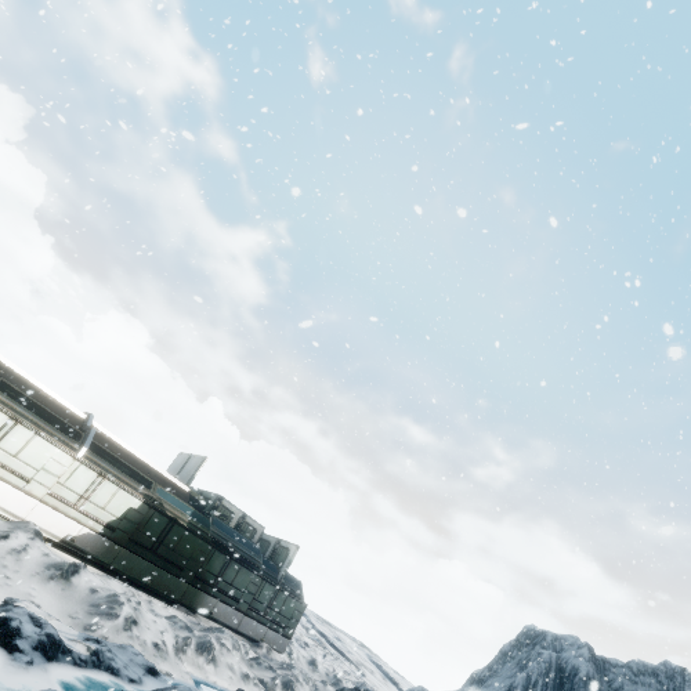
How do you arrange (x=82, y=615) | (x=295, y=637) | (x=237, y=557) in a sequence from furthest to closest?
(x=295, y=637) → (x=237, y=557) → (x=82, y=615)

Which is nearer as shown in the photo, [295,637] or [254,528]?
[254,528]

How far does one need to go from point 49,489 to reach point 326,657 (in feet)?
88.3

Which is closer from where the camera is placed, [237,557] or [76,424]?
[76,424]

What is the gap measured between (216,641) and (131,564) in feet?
15.5

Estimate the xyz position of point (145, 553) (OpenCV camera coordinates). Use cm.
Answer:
(-820, 865, 1766)

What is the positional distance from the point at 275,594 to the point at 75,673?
15.3 m

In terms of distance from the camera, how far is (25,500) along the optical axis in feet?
49.6

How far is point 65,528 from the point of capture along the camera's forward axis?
1583 centimetres

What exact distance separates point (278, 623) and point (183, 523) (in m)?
7.83

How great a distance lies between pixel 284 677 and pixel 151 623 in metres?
7.31

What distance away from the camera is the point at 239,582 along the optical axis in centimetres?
2044

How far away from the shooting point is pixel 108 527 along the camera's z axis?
16.8 meters

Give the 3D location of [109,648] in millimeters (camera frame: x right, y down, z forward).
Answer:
(-5349, 6944, 9608)

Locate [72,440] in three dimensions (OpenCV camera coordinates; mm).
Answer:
(-10516, 3771, 16945)

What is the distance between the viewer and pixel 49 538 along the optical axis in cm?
1545

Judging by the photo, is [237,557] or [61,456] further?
[237,557]

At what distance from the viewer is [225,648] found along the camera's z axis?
15.6 metres

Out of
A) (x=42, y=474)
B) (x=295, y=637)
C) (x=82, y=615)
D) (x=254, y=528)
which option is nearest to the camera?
(x=82, y=615)

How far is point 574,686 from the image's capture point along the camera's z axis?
27.3 m

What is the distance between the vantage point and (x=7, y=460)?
14939mm

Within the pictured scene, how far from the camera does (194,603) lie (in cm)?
1880

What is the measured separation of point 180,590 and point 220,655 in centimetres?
433
